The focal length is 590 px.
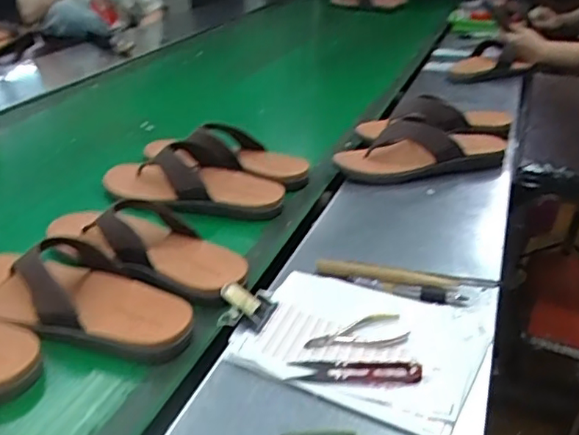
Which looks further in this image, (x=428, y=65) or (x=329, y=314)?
(x=428, y=65)

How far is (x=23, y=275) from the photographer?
62.9 centimetres

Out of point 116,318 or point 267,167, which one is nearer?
point 116,318

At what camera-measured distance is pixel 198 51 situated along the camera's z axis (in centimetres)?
175.8

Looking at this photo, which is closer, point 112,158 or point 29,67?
point 112,158

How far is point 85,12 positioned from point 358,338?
1886 millimetres

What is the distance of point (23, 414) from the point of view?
1.738 ft

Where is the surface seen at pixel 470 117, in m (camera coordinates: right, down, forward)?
(0.330, -0.182, 1.069)

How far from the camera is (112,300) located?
2.105ft

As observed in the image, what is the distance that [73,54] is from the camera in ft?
6.063

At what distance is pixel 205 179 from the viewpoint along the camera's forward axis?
2.865ft

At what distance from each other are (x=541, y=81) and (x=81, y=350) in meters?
1.166

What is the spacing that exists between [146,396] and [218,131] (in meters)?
0.538

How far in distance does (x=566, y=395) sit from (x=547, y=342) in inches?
4.99

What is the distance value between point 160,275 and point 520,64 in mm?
1123

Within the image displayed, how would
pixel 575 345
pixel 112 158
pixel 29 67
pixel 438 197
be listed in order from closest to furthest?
pixel 438 197, pixel 112 158, pixel 575 345, pixel 29 67

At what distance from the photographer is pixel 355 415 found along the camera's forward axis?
0.502m

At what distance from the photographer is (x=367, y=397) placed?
1.687 feet

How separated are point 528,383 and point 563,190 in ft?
2.153

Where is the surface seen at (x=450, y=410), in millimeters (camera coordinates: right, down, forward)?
(136, 162, 494)

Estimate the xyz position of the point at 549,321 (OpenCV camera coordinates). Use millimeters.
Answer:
(641, 256, 1444)

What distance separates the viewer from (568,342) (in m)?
1.392

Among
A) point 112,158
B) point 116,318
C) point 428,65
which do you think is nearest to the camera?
point 116,318
